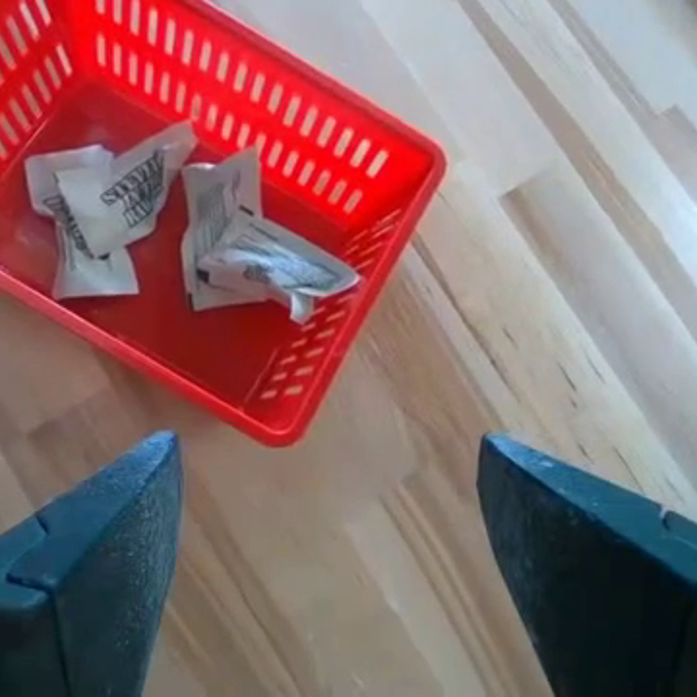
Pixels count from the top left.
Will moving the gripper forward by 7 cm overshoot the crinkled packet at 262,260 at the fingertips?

No.

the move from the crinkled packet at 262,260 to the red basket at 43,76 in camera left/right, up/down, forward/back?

Left by 8.1 cm, up by 7.0 cm and forward by 1.3 cm.

